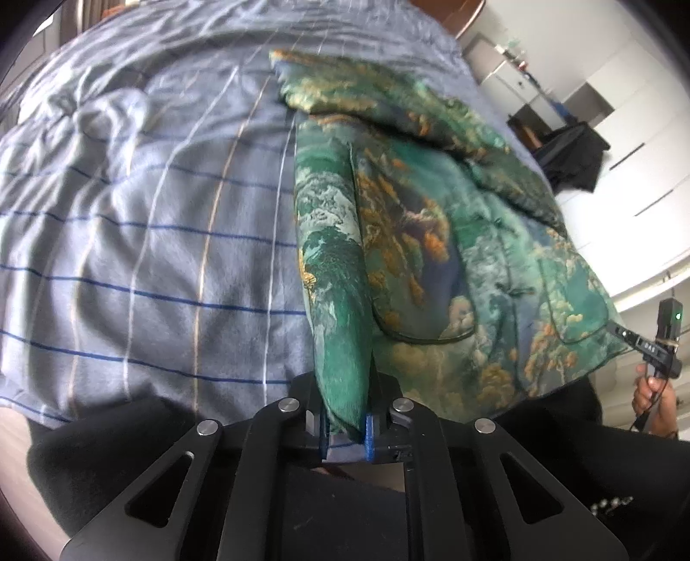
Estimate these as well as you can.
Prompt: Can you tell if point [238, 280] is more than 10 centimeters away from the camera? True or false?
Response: True.

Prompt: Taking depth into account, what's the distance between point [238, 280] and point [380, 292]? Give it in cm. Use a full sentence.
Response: Measured in 3D, the distance from point [238, 280] to point [380, 292] is 9.6 centimeters.

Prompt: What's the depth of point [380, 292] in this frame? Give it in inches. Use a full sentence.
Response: From the lens, point [380, 292] is about 7.1 inches away.

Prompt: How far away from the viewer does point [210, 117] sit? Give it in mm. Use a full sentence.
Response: Along the camera's viewing axis, point [210, 117] is 210 millimeters out.

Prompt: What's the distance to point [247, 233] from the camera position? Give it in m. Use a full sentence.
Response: The distance from the camera to point [247, 233] is 0.183 meters.

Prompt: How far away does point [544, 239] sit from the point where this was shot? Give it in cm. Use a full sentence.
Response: In this image, the depth of point [544, 239] is roughly 36.8 centimeters.

